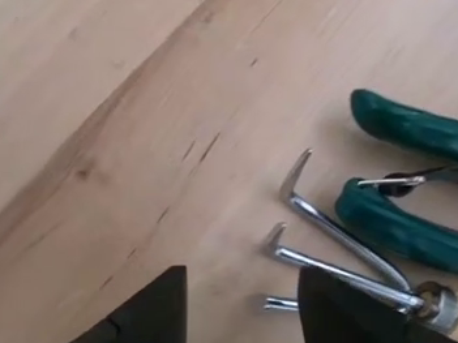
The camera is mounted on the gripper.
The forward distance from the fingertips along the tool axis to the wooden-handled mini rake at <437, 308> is 1.4 centimetres.
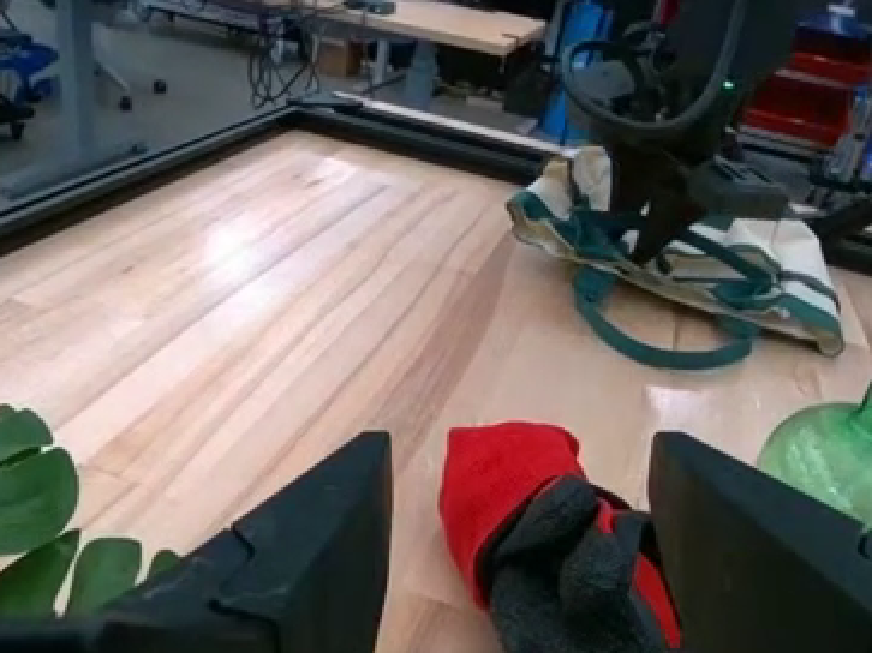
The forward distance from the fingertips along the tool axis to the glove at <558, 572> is 10.5 centimetres.
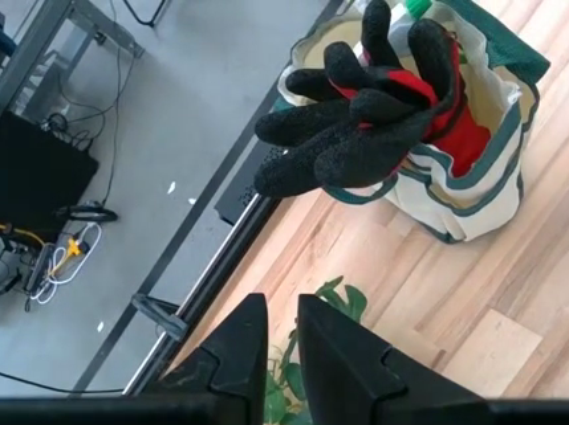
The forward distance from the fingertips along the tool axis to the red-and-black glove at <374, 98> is 18.3 centimetres.
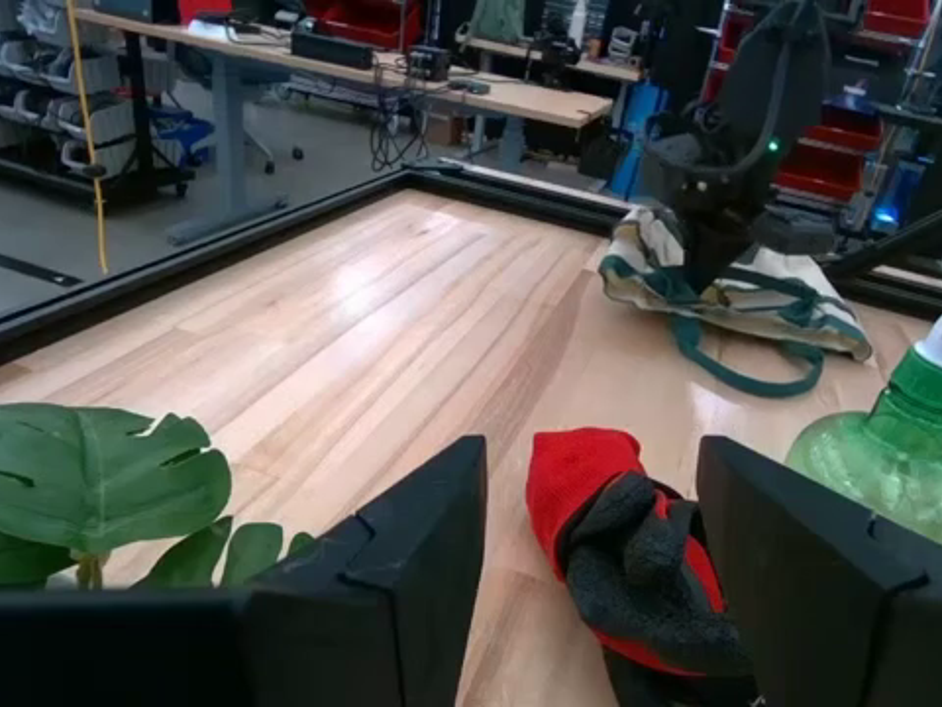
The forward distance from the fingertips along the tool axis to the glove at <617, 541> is 11.0 centimetres.
